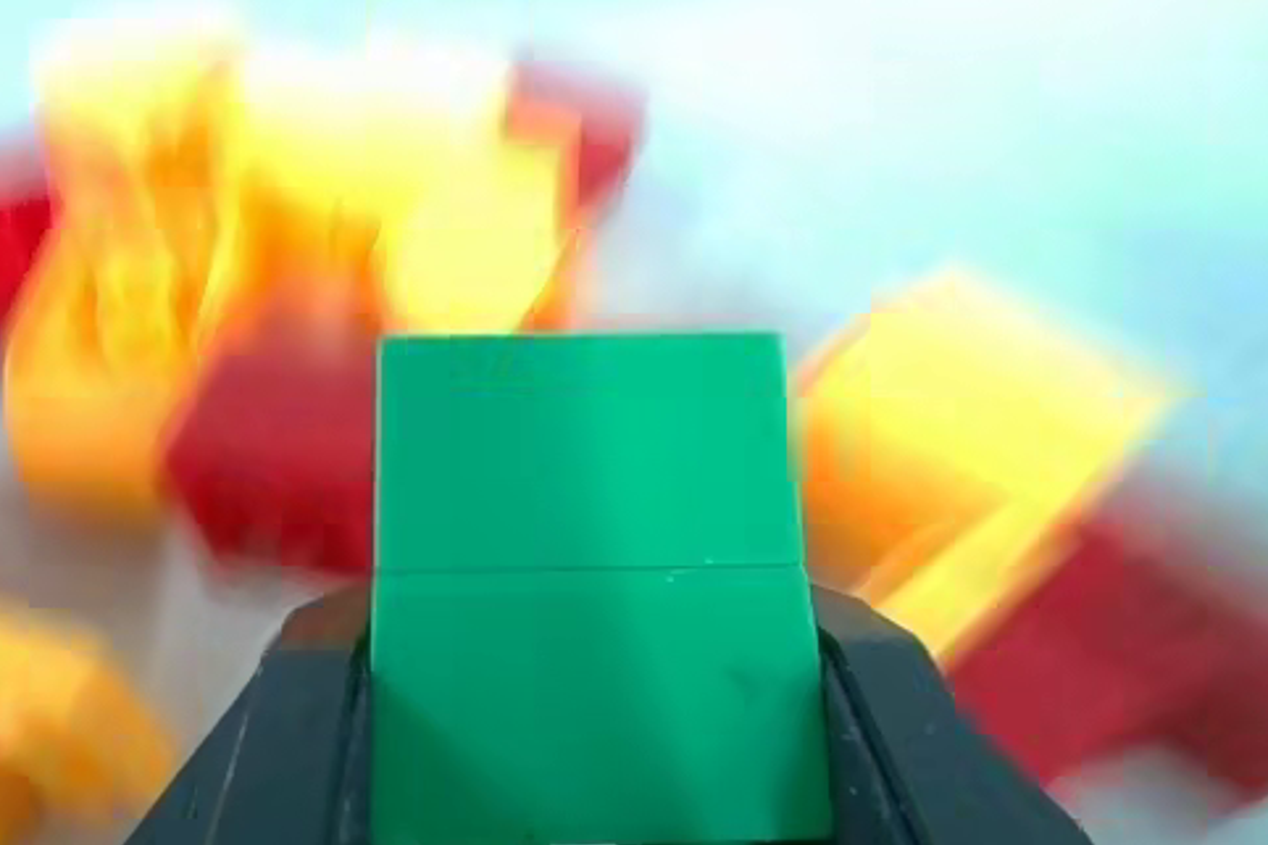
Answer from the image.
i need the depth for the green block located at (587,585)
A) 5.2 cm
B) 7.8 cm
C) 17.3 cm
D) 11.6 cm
B
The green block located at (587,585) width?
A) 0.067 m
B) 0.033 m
B
